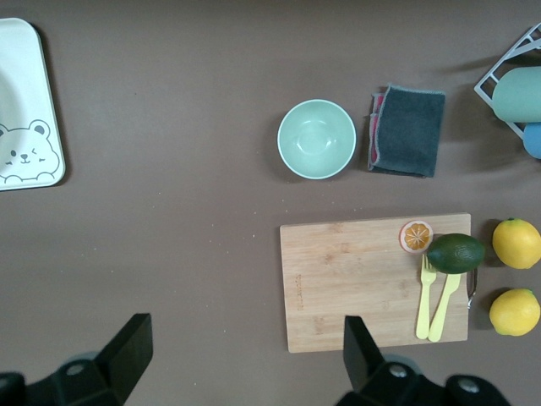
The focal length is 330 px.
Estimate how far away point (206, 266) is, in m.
0.59
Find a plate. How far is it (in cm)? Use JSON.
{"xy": [30, 148], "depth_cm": 55.2}
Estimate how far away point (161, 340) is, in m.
0.61
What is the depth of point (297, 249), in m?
0.57
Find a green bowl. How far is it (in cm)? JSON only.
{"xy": [316, 131], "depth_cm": 53.4}
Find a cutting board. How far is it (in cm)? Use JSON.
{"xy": [344, 268], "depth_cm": 57.1}
